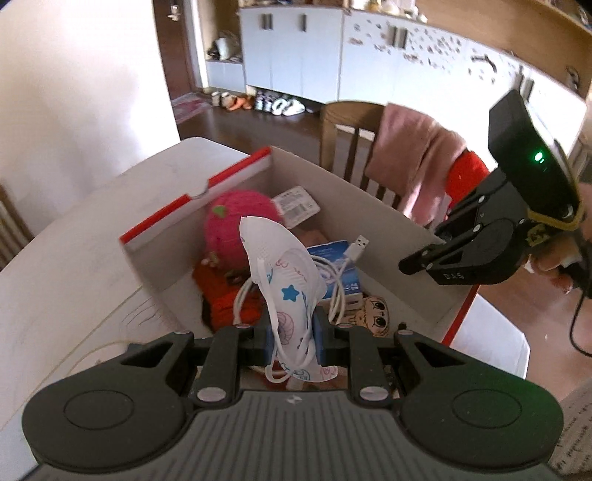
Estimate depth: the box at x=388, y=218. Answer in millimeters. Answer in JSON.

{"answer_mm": 260}

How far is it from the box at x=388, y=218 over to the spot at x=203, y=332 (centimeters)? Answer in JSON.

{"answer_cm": 22.9}

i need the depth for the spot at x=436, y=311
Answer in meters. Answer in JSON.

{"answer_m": 0.274}

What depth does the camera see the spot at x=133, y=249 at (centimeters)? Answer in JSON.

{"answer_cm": 24.8}

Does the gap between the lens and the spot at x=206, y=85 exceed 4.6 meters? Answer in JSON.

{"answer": false}

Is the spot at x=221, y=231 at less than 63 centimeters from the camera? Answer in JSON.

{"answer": true}

